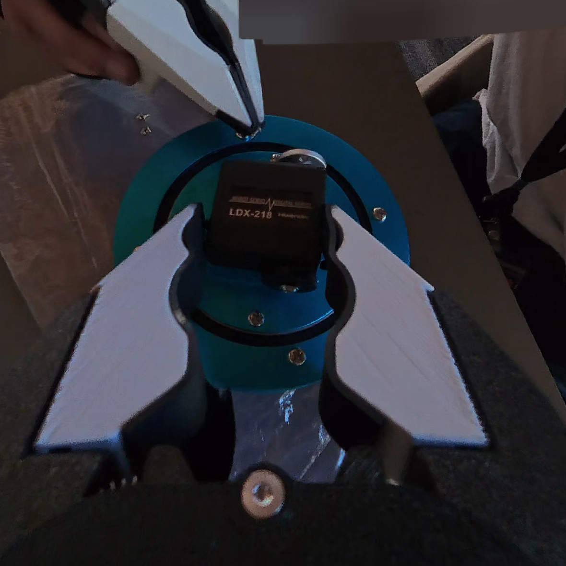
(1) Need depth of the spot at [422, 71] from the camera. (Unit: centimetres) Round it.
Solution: Around 131 centimetres.
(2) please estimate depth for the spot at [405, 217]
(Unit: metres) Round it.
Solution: That's 0.26 metres.
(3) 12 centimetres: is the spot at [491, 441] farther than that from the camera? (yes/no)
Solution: No
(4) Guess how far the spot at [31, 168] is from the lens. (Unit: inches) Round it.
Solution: Estimated at 9 inches.
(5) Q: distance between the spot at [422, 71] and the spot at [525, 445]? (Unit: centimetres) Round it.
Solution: Estimated: 154 centimetres.
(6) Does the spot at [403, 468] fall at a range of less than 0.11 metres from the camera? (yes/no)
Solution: Yes
